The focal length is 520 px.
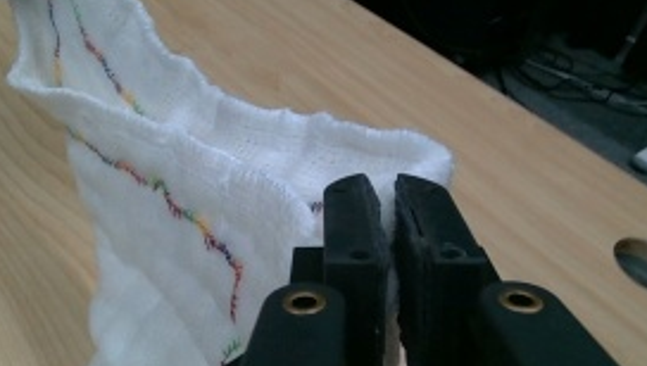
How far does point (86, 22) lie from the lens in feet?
0.65

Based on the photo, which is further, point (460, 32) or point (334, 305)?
point (460, 32)

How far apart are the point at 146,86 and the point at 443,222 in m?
0.13

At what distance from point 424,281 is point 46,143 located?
35.1 centimetres

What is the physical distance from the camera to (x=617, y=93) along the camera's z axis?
179.6cm

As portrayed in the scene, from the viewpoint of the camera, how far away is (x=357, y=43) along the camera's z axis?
0.52m

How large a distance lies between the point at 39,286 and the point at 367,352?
26.0 cm

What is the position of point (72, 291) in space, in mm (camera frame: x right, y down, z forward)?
(-134, 58, 280)

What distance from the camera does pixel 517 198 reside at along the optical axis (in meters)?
0.38

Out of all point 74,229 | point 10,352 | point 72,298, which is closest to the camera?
point 10,352

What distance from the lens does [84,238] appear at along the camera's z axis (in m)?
0.30

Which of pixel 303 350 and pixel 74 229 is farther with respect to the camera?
pixel 74 229

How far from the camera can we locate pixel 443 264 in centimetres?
7.3

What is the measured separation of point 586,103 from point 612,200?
1.55 meters

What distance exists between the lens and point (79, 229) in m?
0.31

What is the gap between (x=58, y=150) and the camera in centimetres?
35.5

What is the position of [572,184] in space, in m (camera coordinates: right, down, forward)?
(0.197, 0.001, 0.401)
